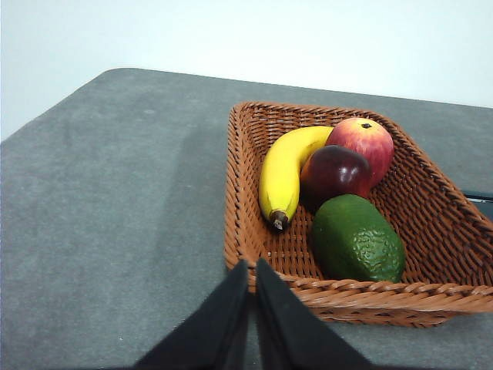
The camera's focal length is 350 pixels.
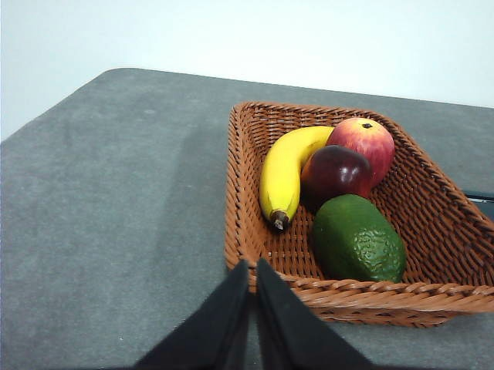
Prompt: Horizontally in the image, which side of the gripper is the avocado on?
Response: right

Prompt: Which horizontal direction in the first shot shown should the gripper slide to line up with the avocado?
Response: right

